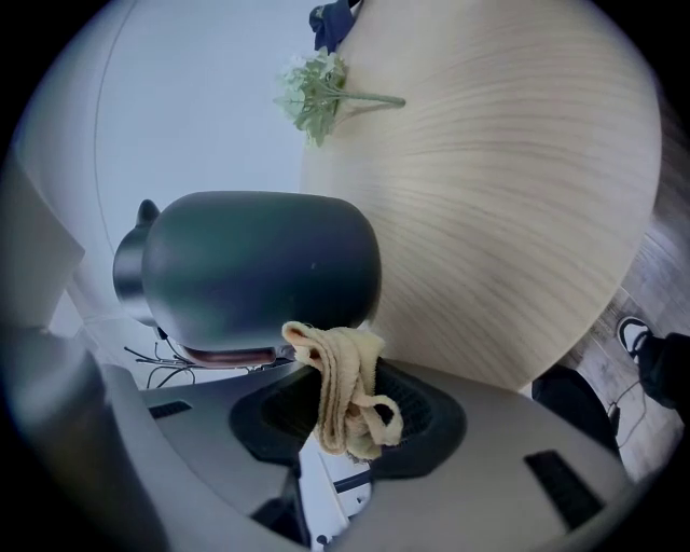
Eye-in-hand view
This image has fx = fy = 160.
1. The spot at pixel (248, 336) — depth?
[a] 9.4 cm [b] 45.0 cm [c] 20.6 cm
a
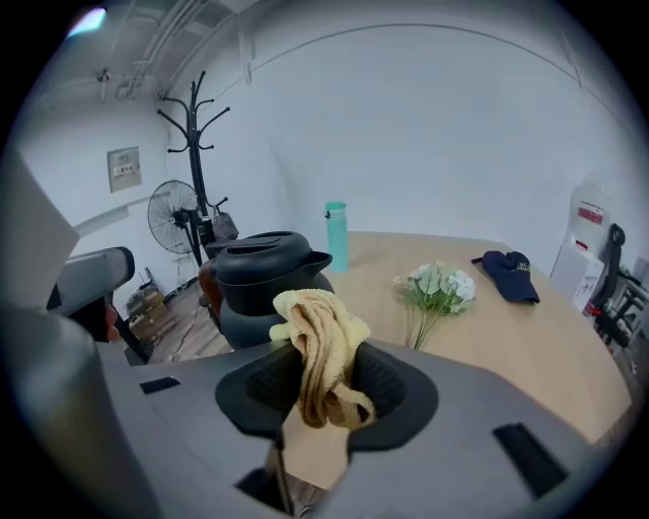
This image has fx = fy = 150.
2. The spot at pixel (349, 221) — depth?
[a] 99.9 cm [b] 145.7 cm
a
